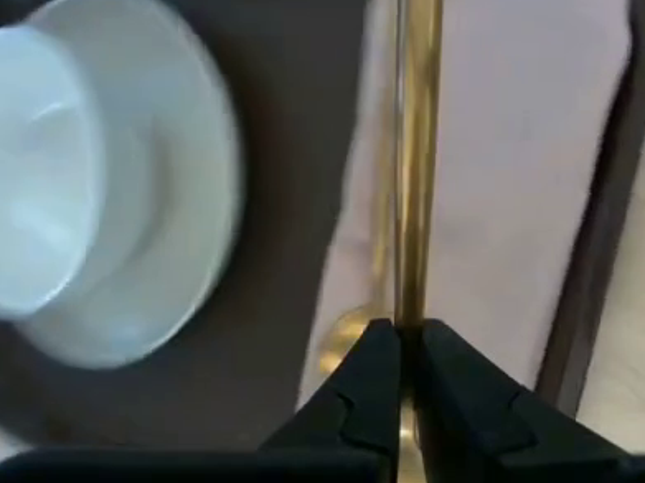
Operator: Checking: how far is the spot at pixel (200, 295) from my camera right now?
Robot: 30 cm.
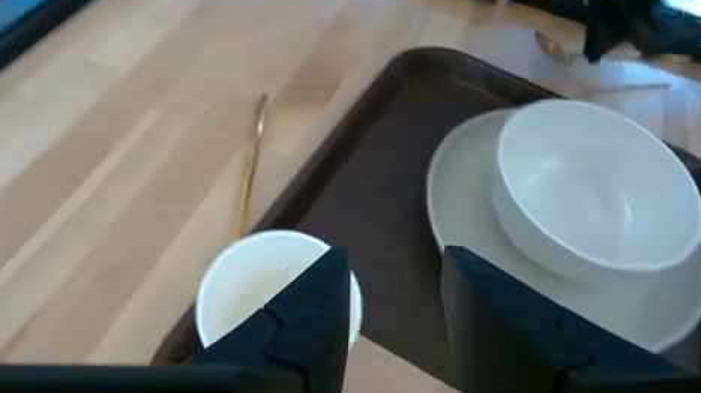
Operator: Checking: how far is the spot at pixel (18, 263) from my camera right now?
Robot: 34 cm.
